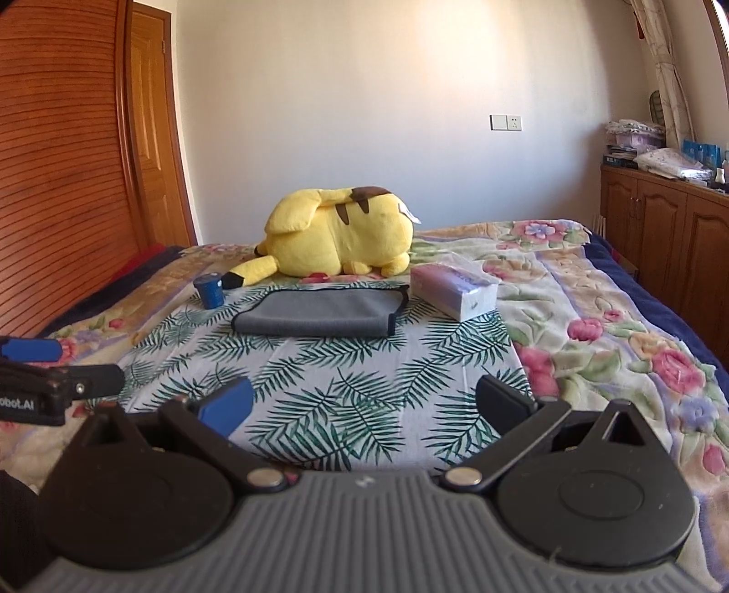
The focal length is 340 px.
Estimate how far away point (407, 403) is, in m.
0.387
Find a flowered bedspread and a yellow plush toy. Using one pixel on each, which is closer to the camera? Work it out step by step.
Flowered bedspread: pixel (583, 345), depth: about 47.5 cm
Yellow plush toy: pixel (353, 229), depth: about 82.2 cm
Compare the depths: 47.5 < 82.2
Answer: flowered bedspread
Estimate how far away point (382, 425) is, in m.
0.354
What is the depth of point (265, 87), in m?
1.599
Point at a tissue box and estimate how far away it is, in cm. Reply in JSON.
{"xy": [464, 295], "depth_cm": 53.0}
